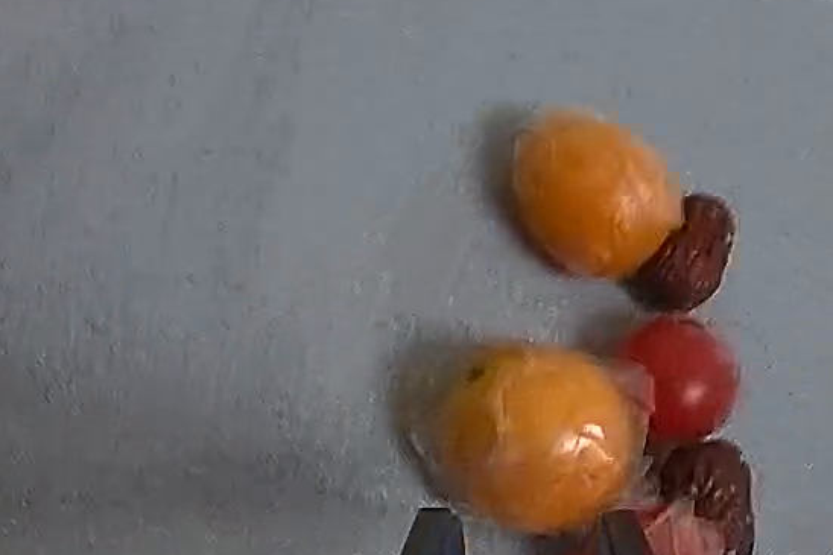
For the red tomato at <692, 370> to end up horizontally centred in the image, which way sideways does it need to move?
=> Left.
With respect to the picture, does the orange fruit at <599, 198> head down or up to reach the red tomato at <692, 370>?
=> Down.
Does the orange fruit at <599, 198> span more than 1.7 cm in width?
=> Yes.
